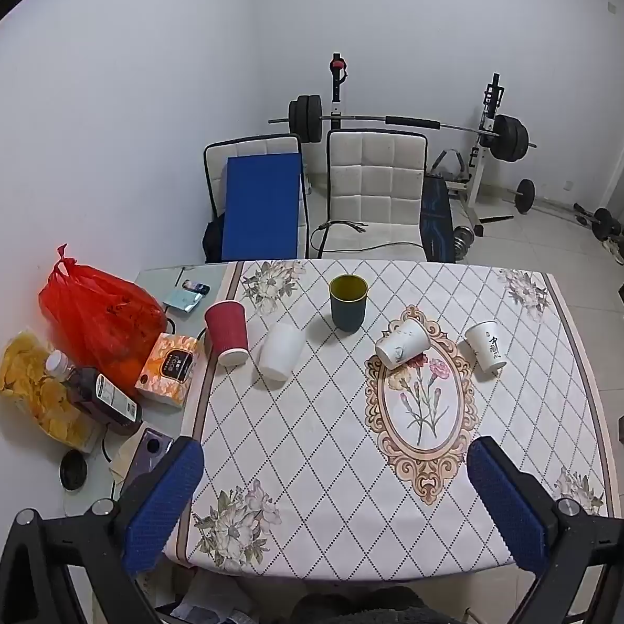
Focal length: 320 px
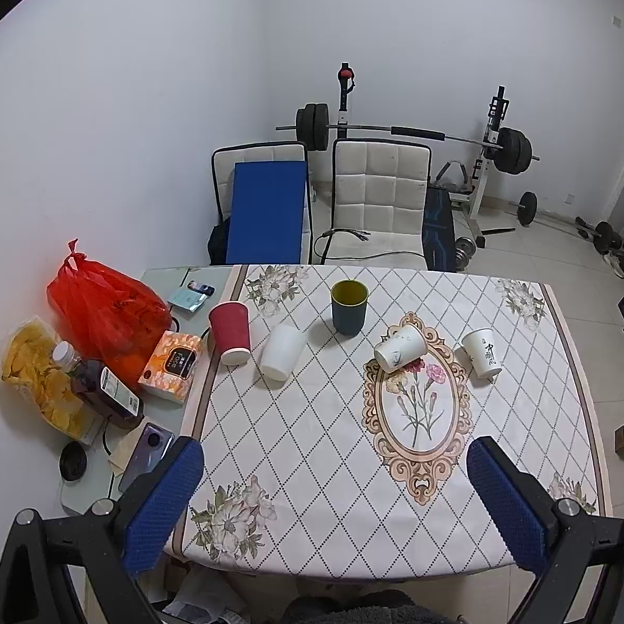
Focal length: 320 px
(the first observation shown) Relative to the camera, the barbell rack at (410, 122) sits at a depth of 1558 millimeters.
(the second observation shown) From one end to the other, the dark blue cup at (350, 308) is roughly 119 millimeters.
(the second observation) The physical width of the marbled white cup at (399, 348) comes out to 65 millimeters.
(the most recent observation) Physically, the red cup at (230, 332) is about 132 millimeters in length.
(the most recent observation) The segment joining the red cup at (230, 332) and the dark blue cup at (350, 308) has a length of 236 millimeters.
